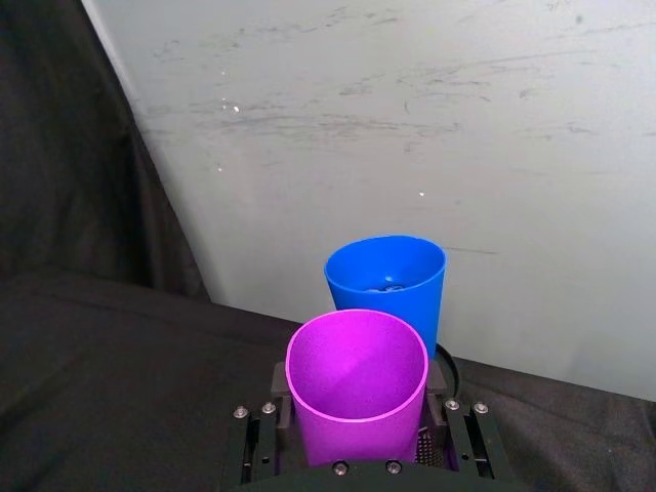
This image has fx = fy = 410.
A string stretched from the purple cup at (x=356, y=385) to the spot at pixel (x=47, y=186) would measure 73.4 cm.
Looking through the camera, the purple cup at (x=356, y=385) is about 16.2 cm away.
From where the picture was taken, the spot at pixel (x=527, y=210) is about 53.8 cm away.
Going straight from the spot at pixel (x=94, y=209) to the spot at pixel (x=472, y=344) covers 73.6 cm.
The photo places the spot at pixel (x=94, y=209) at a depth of 75.5 cm.
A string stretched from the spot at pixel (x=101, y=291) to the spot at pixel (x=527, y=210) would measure 61.3 cm.
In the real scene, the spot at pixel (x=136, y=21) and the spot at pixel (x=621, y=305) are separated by 88.9 cm, point to point.
